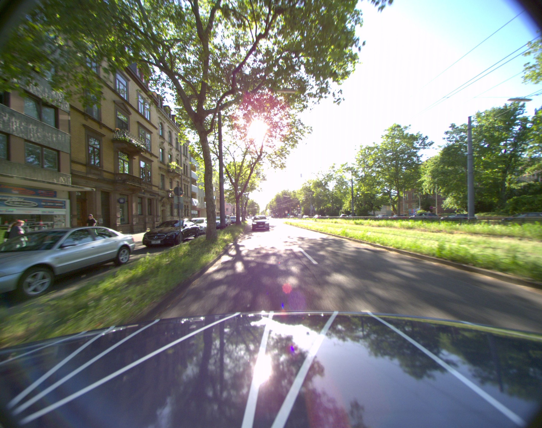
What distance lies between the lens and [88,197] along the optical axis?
49.3ft

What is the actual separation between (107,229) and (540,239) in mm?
27230

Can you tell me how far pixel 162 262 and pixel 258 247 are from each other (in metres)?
4.95

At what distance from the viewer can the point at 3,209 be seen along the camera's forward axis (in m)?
9.54

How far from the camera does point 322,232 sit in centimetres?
1495

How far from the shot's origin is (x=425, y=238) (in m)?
9.66

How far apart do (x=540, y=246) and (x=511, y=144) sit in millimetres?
43520

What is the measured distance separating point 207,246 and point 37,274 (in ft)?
18.3

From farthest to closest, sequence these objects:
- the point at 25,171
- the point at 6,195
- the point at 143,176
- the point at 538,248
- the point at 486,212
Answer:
the point at 486,212, the point at 143,176, the point at 25,171, the point at 6,195, the point at 538,248

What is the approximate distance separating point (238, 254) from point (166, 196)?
23002mm

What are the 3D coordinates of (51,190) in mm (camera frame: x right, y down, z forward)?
(-13652, -1568, 11757)

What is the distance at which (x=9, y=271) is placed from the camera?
11.9ft

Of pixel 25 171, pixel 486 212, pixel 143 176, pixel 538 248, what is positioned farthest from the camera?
pixel 486 212

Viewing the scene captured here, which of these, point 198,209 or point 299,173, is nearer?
point 299,173

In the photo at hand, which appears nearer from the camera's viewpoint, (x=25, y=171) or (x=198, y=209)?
(x=25, y=171)

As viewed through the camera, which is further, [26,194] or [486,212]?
[486,212]

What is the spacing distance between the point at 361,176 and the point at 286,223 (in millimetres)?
19449

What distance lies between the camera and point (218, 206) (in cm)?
6253

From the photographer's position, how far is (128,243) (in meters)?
6.95

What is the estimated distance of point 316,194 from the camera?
6324 cm

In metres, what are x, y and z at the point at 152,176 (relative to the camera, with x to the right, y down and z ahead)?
(-14.75, -4.86, 23.42)

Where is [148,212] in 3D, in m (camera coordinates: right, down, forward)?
(-14.56, -0.37, 22.36)

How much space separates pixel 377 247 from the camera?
7978 millimetres
